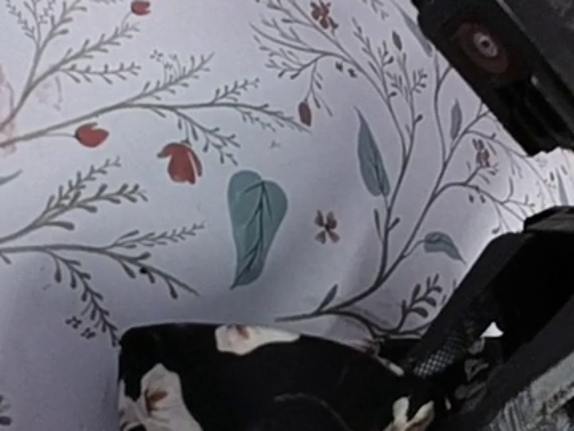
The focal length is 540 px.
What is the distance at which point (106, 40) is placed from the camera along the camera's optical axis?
0.427 ft

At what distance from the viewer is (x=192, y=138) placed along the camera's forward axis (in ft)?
0.46

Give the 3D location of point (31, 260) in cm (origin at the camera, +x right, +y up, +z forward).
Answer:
(-5.2, -0.9, 10.2)

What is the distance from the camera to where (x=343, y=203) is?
6.68 inches

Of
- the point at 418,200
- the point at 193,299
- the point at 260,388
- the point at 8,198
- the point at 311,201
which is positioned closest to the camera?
the point at 260,388

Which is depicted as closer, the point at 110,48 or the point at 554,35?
the point at 554,35

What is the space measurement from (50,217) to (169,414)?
52mm

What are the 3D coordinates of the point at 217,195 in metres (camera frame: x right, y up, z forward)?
(-0.018, 0.005, 0.139)

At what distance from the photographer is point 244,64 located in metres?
0.16

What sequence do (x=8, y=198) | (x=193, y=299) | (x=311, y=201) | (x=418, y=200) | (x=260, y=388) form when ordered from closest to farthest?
(x=260, y=388) < (x=8, y=198) < (x=193, y=299) < (x=311, y=201) < (x=418, y=200)

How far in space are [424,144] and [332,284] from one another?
8.8 centimetres

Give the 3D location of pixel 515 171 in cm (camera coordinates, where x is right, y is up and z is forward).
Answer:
(12.2, 2.4, 27.3)

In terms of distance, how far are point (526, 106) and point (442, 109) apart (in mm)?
117

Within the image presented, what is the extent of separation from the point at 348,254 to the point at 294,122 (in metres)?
0.04

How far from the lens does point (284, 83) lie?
6.67 inches

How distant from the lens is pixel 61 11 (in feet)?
0.41

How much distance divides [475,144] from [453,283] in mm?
84

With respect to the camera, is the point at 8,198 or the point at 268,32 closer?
the point at 8,198

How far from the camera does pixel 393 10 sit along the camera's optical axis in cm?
23.8

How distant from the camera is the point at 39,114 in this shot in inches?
4.43

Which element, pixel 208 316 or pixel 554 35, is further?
pixel 208 316

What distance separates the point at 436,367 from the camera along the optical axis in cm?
13.4

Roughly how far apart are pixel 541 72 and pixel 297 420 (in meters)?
0.09
